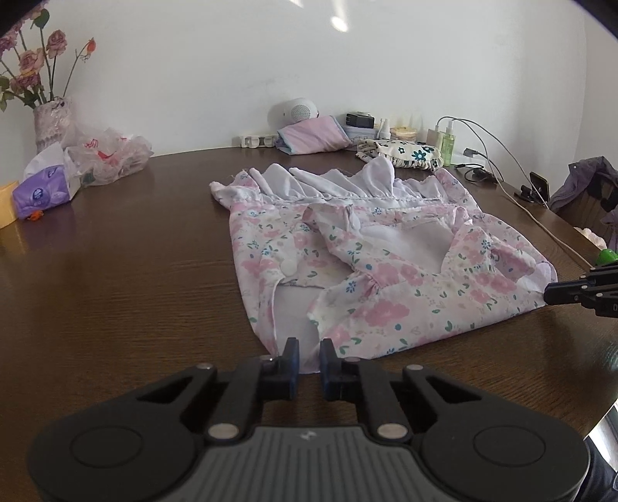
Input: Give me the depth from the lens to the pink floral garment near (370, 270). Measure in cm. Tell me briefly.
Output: Approximately 20.5 centimetres.
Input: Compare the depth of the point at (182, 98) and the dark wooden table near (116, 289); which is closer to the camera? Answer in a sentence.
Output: The closer one is the dark wooden table near (116, 289).
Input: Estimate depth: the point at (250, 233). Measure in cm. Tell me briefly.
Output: 27.1 centimetres, roughly.
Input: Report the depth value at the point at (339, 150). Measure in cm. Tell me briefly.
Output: Around 66.3 centimetres.
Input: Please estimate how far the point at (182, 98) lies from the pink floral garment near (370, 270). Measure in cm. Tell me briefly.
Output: Approximately 71.2 centimetres.
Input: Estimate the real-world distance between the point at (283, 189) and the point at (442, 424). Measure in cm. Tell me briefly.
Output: Estimated: 34.3 centimetres.
